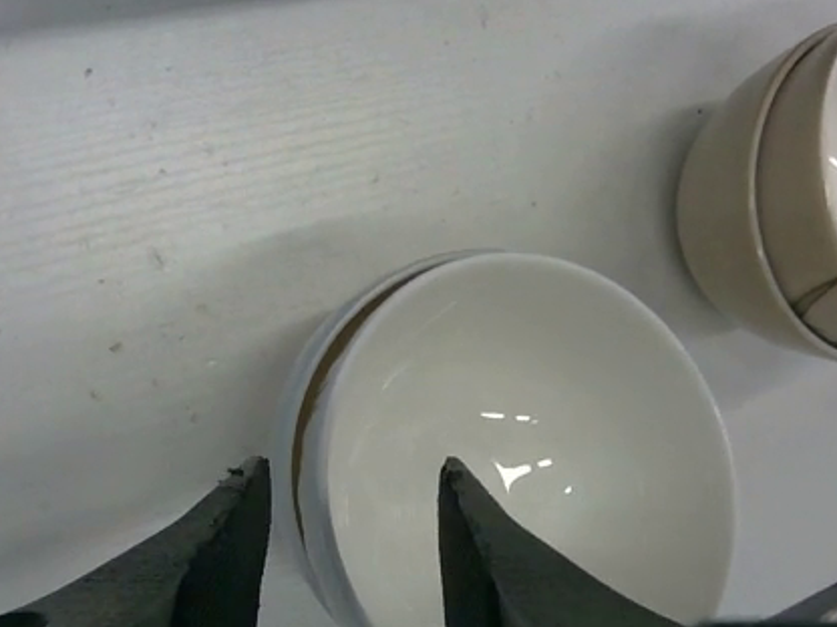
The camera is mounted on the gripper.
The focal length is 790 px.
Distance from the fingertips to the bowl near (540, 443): one hundred five millimetres.
